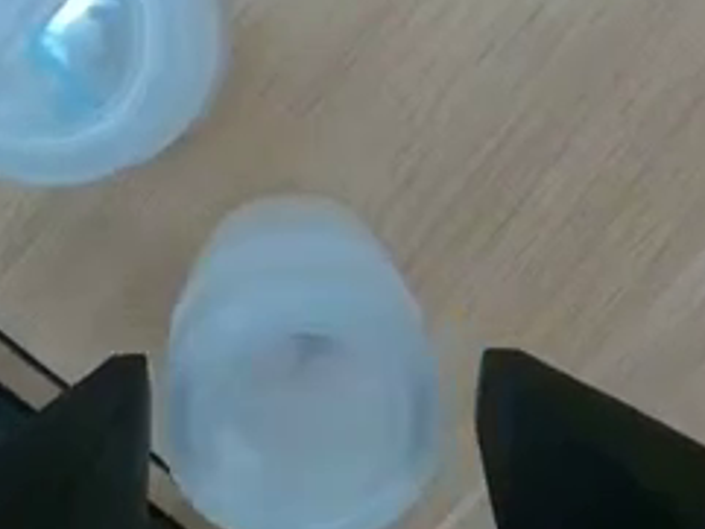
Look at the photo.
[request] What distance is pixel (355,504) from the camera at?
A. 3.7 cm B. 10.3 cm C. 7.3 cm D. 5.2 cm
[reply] B.
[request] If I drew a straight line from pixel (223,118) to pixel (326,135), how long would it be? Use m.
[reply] 0.017 m
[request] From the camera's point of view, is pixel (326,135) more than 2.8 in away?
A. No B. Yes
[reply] B.
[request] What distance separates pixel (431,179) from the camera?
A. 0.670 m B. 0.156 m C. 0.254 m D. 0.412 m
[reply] B.
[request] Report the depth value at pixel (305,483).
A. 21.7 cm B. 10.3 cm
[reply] B.
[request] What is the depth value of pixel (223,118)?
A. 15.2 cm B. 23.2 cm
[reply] A.
